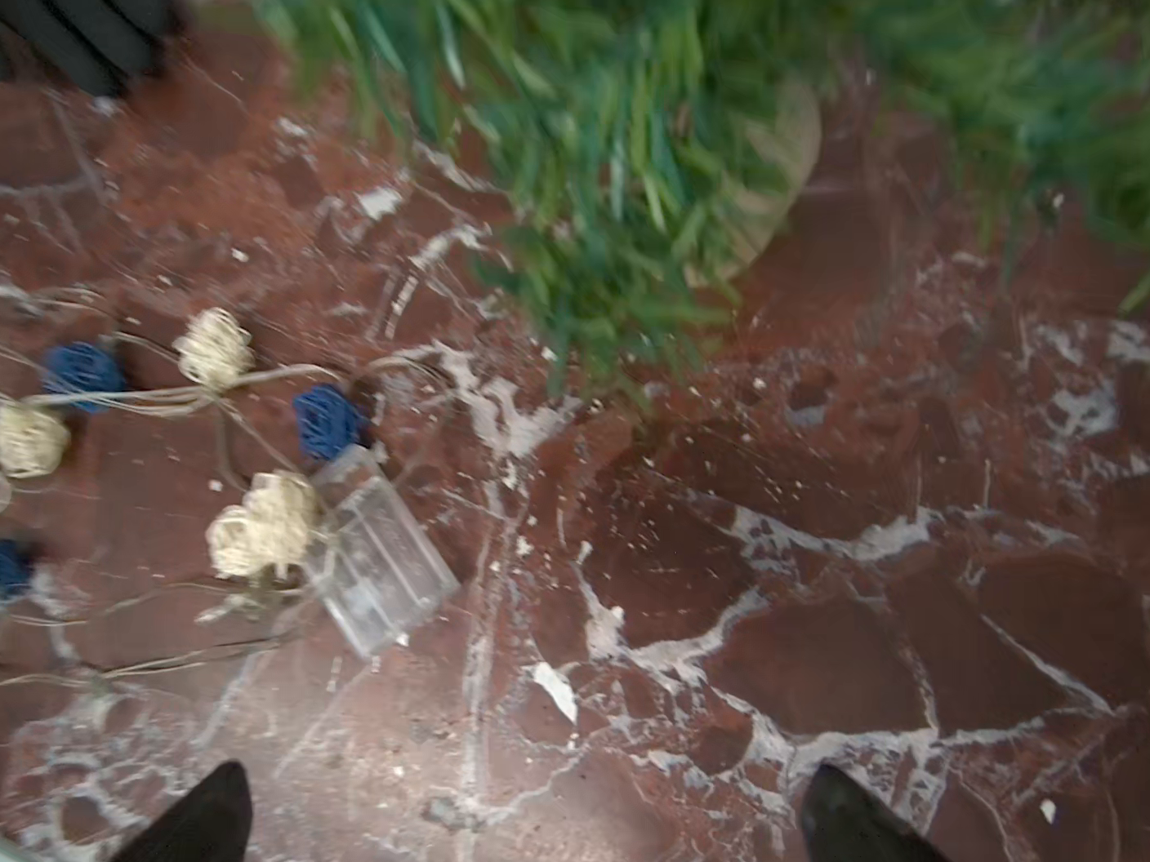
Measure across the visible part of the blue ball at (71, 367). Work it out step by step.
True span ≈ 3.7 cm
Edge pixels: (46, 368), (118, 366)
Apparent span = sqrt((118 - 46)^2 + (368 - 366)^2) = 72 px
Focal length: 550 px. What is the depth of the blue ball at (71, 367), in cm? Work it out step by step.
Distance from the camera = focal length * true span / apparent span = 550 * 3.7 / 72 = 28.3 cm
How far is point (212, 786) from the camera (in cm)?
8.6
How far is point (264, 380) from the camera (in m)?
0.281
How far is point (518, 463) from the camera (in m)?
0.263
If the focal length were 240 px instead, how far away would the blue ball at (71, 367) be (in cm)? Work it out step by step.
Distance from the camera = focal length * true span / apparent span = 240 * 3.7 / 72 = 12.3 cm
